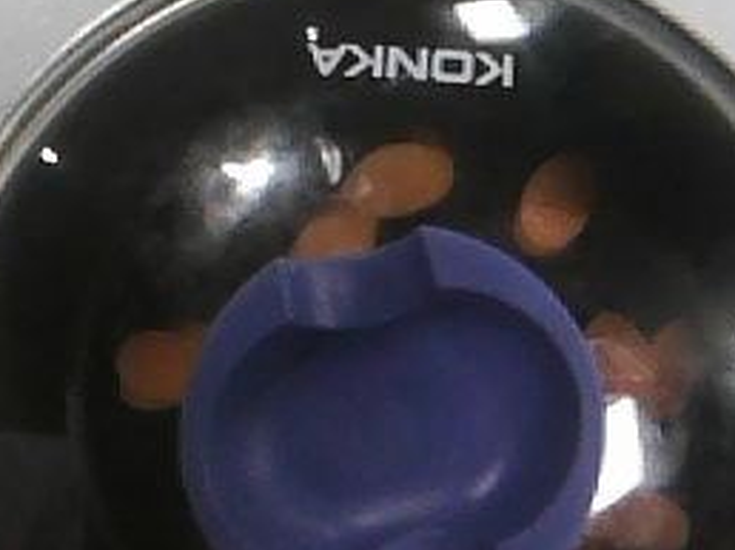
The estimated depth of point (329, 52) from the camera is 25.1 cm.
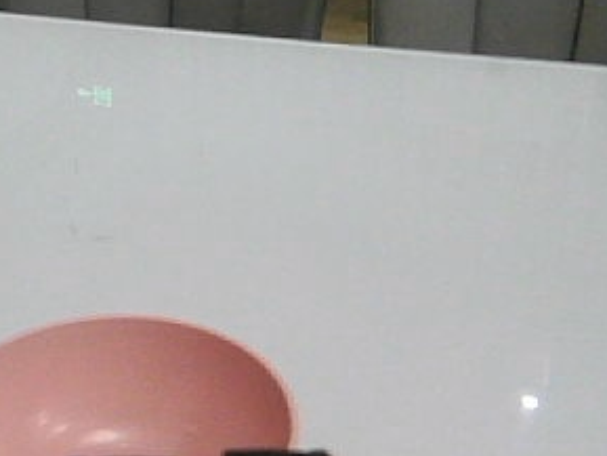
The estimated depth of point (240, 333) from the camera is 51.9 cm.
